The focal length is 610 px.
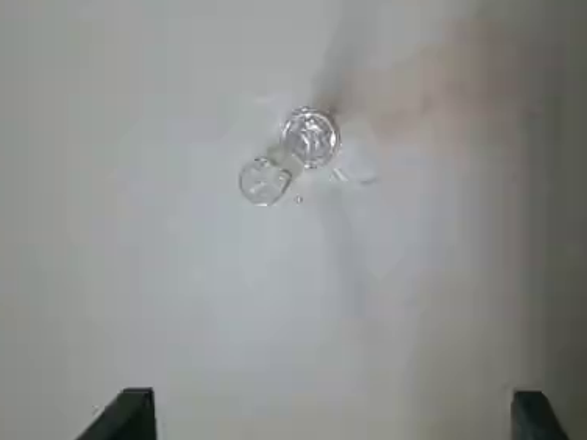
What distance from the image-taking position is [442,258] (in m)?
0.621

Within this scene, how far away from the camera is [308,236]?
637 millimetres

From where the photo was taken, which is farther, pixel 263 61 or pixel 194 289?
pixel 194 289

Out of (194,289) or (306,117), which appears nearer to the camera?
(306,117)

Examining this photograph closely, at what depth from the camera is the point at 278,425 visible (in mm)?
697

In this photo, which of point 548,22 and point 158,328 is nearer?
point 548,22

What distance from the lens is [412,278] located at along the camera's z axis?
2.072ft

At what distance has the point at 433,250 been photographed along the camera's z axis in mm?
621

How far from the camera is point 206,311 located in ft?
2.213

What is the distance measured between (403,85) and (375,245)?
0.167 metres

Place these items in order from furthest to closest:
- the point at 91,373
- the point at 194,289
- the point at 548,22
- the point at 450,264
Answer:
the point at 91,373 → the point at 194,289 → the point at 450,264 → the point at 548,22

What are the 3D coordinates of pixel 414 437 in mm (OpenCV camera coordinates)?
(137, 245, 677)

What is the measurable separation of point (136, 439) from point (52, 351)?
2.061 feet

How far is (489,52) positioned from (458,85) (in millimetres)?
43

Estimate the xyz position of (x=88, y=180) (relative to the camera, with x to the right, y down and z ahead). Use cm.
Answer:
(-21.0, -4.2, 65.7)

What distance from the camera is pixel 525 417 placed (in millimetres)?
130

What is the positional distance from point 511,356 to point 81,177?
49.2 centimetres

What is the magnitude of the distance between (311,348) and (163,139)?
10.67 inches

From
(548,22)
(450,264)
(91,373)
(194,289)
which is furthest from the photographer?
(91,373)

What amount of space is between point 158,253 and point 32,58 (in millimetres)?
232

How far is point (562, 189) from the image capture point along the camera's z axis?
0.585m

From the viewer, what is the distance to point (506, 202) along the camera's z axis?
1.958ft

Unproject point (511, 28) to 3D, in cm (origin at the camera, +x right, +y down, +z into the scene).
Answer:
(20.9, -18.4, 55.6)
